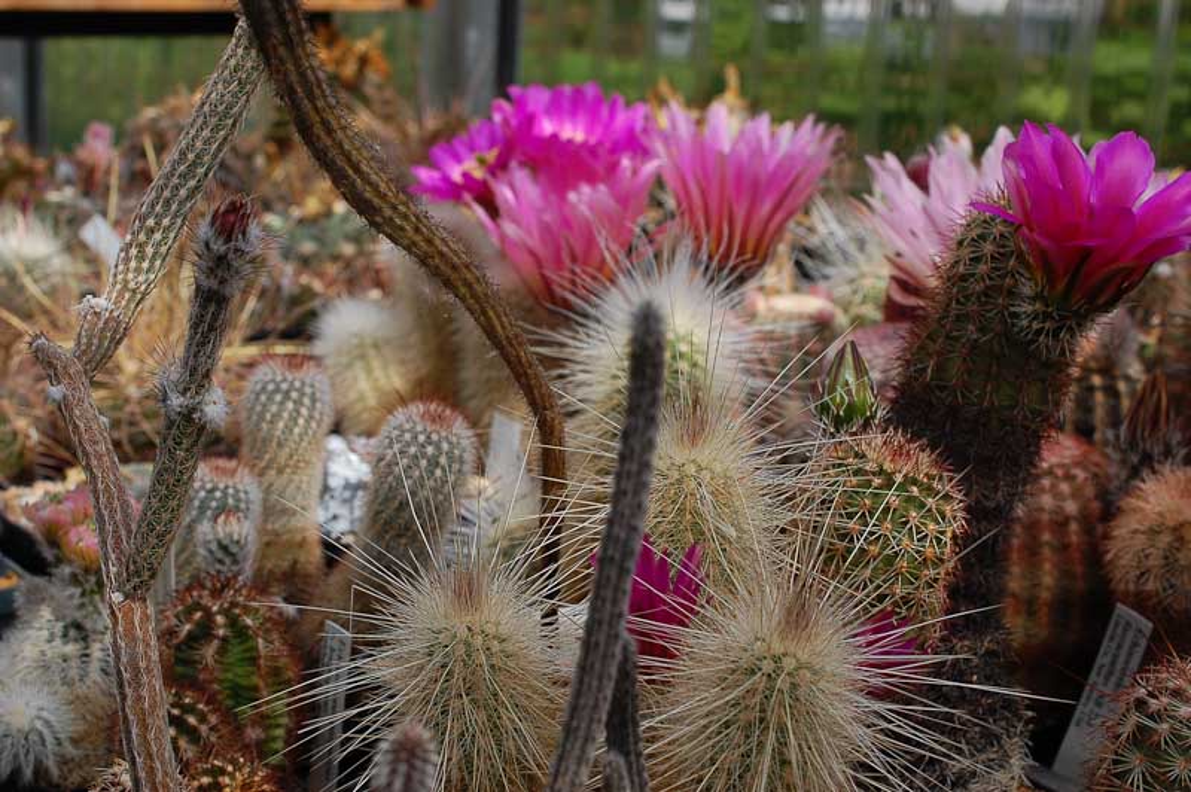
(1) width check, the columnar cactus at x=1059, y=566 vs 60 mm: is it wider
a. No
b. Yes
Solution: a.
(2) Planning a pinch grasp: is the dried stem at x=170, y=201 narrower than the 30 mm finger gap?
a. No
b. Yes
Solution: b.
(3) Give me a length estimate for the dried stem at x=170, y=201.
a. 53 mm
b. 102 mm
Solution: b.
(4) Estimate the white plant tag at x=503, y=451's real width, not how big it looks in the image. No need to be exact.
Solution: 11 mm
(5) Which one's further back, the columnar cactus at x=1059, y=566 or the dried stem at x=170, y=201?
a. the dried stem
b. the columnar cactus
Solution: b.
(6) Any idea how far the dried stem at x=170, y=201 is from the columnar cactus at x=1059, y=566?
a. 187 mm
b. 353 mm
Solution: b.
